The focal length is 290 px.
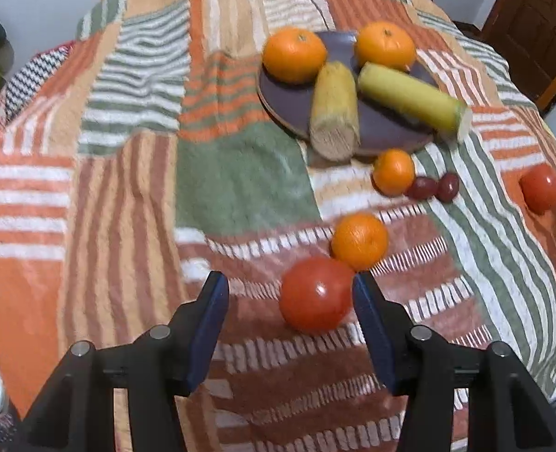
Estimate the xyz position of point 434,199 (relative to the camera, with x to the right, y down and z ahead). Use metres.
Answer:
(0.128, -0.020, 0.207)

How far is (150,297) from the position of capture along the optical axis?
0.175 metres

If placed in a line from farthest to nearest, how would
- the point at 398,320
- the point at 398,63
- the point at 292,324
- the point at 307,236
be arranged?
the point at 398,63
the point at 307,236
the point at 292,324
the point at 398,320

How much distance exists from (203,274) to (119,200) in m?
0.105

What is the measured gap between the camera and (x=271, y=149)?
8.78 inches

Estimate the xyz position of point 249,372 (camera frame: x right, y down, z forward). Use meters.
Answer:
(-0.017, 0.083, 0.147)

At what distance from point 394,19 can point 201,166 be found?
1.255ft

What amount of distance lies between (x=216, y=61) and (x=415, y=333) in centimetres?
29.9

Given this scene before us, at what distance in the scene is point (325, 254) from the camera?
189 mm

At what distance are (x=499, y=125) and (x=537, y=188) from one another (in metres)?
0.096

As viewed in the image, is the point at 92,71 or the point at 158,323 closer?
the point at 158,323

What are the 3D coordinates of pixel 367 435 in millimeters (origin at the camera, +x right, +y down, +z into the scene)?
(50, 125, 128)

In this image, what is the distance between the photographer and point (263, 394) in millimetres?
143

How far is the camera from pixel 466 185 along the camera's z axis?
21.0 centimetres

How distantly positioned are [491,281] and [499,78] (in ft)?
1.149

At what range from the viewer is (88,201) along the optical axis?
21.0cm

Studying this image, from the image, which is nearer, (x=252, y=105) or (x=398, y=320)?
(x=398, y=320)

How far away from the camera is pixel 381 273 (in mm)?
181

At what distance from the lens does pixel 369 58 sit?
0.240m

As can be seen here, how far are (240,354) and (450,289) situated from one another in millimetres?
144

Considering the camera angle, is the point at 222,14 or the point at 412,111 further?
the point at 222,14

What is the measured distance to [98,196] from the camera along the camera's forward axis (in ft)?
0.696

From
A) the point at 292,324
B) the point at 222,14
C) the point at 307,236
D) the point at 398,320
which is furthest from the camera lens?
the point at 222,14
